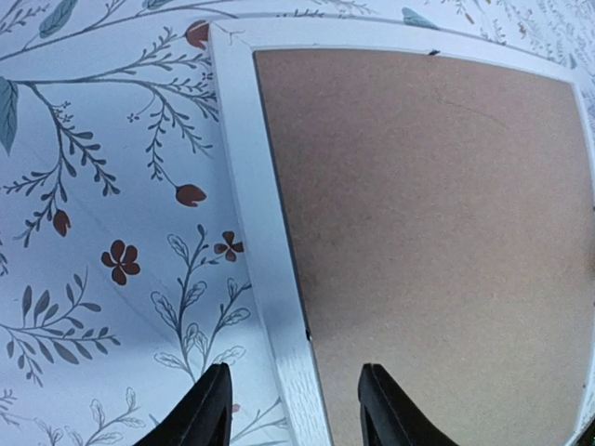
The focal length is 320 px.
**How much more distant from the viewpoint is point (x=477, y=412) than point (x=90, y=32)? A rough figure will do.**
~0.05m

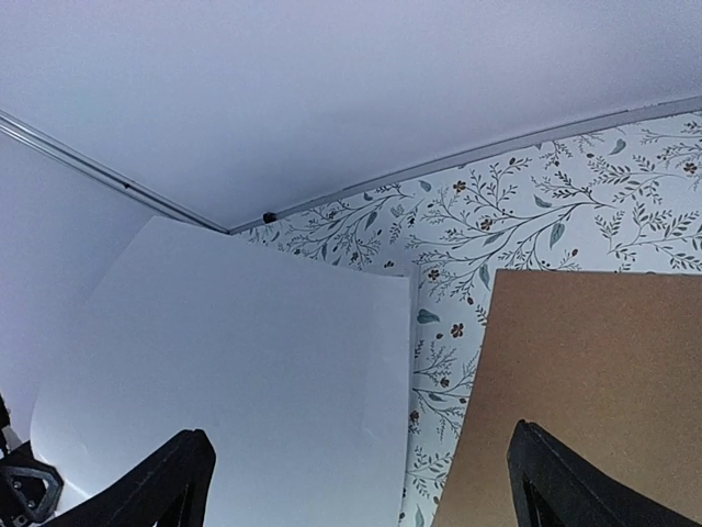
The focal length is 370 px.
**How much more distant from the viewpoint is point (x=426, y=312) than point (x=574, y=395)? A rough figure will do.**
~0.15m

